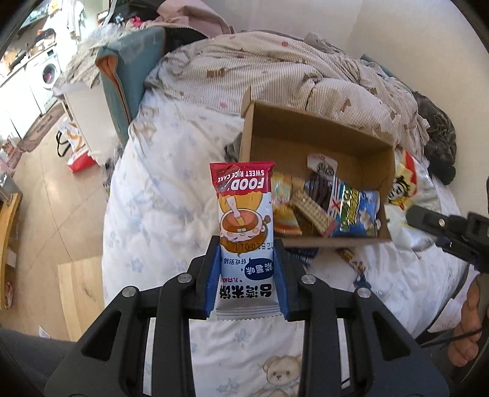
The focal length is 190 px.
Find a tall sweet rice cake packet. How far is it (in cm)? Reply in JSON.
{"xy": [247, 294], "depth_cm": 10.1}
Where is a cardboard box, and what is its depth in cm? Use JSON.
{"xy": [279, 134], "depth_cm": 31.5}
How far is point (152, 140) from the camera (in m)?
0.380
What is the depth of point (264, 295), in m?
0.102
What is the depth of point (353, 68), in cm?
51.9
